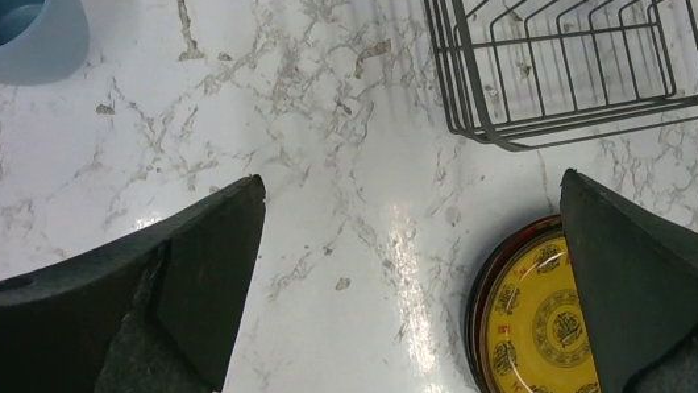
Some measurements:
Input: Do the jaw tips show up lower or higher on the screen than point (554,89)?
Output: In the 2D image, the jaw tips appear lower than point (554,89).
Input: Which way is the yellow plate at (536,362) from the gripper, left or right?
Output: Should be right.
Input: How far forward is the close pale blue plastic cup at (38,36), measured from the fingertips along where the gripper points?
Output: 9.8 centimetres in the pointing direction.
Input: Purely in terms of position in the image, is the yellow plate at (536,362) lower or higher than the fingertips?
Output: The yellow plate at (536,362) is lower in the image.
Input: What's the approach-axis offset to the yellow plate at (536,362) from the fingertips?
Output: I'd say 2.2 centimetres.
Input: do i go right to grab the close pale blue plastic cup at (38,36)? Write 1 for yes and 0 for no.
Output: 0
